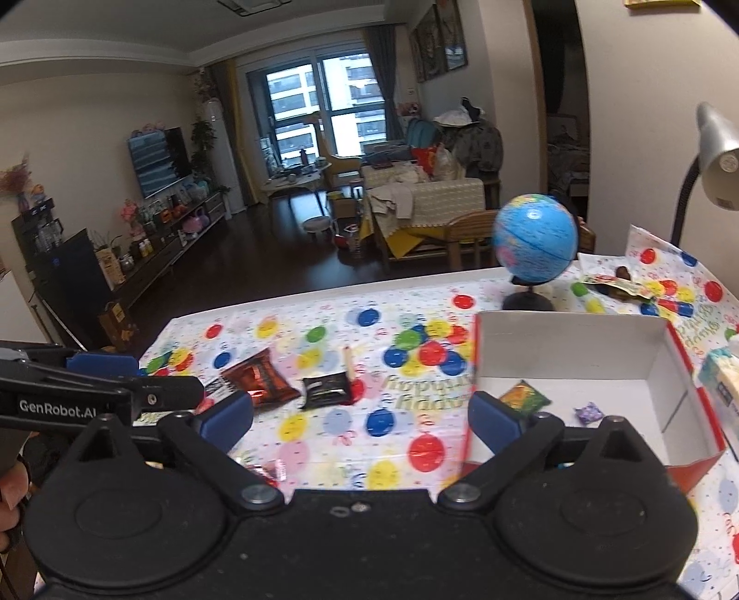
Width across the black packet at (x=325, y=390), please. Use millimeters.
about 43 millimeters
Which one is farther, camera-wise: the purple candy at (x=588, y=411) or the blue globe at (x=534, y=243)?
the blue globe
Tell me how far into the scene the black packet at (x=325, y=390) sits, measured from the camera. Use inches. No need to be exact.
about 18 inches
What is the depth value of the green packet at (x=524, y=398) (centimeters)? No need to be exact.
about 40 centimeters
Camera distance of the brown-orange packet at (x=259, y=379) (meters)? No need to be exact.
about 0.47 meters
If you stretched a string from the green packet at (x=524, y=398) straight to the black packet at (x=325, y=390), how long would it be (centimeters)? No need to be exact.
about 26 centimeters
